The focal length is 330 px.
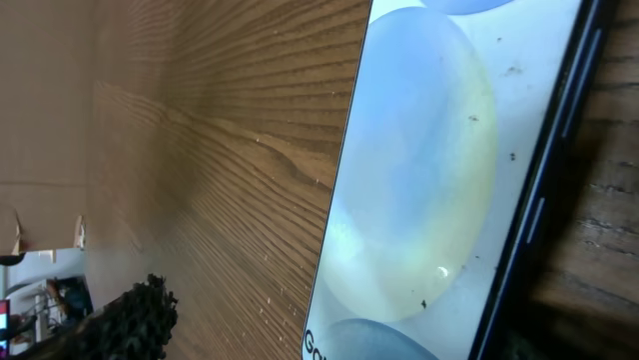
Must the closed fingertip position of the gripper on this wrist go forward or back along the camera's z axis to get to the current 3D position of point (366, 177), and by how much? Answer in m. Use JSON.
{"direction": "forward", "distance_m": 0.020}

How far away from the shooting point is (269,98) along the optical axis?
0.583ft

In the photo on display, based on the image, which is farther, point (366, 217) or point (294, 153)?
point (294, 153)

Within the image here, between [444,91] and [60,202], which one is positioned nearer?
[444,91]

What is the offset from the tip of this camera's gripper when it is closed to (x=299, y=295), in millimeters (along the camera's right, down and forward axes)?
(-8, 22, 61)

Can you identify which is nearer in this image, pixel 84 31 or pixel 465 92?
pixel 465 92

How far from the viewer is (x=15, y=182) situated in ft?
2.023

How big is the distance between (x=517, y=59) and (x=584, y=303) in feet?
0.200

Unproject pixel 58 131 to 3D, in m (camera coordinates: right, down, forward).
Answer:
(-0.524, -0.095, 0.651)

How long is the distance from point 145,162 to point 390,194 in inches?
12.81

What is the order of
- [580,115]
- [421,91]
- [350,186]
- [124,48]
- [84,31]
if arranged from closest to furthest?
[580,115] < [421,91] < [350,186] < [124,48] < [84,31]

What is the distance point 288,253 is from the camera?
0.533ft

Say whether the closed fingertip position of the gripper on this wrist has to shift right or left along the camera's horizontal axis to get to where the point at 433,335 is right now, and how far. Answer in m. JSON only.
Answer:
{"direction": "right", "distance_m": 0.034}

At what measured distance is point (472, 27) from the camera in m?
0.087

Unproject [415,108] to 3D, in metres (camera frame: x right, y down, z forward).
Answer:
(0.030, -0.021, 0.099)

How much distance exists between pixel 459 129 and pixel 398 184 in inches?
0.99

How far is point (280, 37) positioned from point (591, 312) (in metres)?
0.165

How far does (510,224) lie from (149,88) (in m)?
0.369

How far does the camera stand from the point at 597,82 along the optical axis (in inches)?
2.99

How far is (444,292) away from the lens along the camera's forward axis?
9.2cm

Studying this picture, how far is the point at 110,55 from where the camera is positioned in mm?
513

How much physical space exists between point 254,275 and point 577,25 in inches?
6.82

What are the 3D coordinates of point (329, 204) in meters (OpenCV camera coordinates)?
(0.006, 0.011, 0.140)

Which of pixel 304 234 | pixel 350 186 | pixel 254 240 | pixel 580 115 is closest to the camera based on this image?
pixel 580 115

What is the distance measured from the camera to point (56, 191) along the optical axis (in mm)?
664

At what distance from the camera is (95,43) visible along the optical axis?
2.059ft

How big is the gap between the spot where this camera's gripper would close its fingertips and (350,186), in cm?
4.3
